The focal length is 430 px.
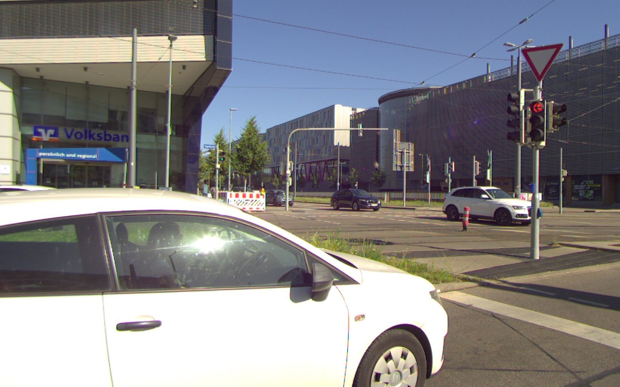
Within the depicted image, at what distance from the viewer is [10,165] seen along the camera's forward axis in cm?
2806

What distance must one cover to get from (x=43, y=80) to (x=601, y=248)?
3370 centimetres

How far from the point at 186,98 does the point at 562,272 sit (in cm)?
3154

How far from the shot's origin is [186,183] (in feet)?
112

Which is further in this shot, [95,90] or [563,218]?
[95,90]

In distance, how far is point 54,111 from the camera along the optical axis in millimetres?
30626

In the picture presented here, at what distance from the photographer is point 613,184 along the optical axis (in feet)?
200

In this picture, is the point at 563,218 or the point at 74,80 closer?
the point at 563,218

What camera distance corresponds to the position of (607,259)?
27.8 ft

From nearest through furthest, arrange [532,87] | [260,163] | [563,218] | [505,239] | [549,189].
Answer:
1. [532,87]
2. [505,239]
3. [563,218]
4. [260,163]
5. [549,189]

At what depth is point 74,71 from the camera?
93.6 feet

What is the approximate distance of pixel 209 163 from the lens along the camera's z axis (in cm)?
4499

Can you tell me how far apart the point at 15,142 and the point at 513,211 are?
99.4 feet

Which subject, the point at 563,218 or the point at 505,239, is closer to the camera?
the point at 505,239

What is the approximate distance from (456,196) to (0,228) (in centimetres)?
2021

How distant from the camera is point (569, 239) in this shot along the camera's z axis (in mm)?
10784

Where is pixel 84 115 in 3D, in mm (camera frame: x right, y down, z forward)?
(-16097, -5385, 31317)

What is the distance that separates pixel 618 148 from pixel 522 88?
6261cm

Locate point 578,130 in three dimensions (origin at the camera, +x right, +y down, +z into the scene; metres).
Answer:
(40.69, -9.22, 63.48)

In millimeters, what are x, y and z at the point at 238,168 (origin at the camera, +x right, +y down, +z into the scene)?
(-5940, -2021, 36017)

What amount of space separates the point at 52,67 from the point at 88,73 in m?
2.02

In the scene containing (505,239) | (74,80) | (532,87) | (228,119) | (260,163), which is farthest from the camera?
(228,119)

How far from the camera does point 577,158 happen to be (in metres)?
63.7
